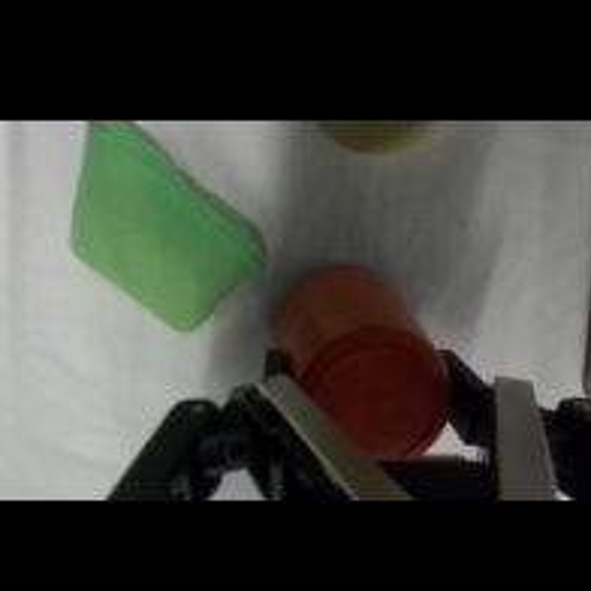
Tell me by how much point x=34, y=315 is farther from the camera than point x=378, y=354. No need to be exact. Reply in plain English. -> By about 83 mm.
Can you see whether the orange cup seen at x=363, y=369 or point x=333, y=290 is farther from the camera? Reply in plain English. -> Point x=333, y=290 is more distant.
I'm wondering how far the orange cup seen at x=363, y=369 is from the green cup seen at x=161, y=221. No need to be exact. Reply in plain English. -> It comes to 95 mm.
What's the depth of the green cup seen at x=161, y=221 in this frame? No need to be exact. Reply in plain English. -> Estimated at 142 mm.
